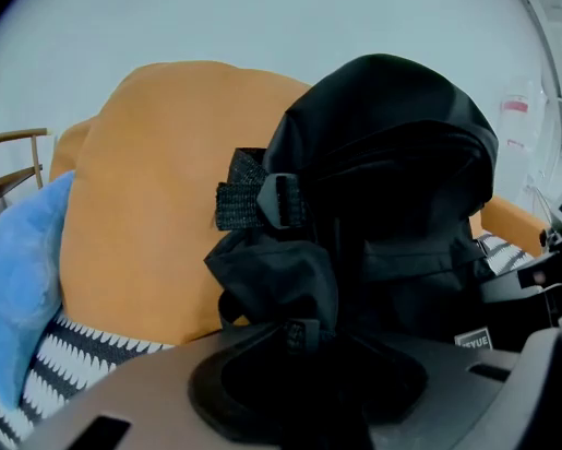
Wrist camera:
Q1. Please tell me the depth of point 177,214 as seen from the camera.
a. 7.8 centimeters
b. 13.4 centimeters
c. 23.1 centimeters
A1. b.

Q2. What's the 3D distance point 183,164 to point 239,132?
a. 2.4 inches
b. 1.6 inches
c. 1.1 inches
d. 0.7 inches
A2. a.

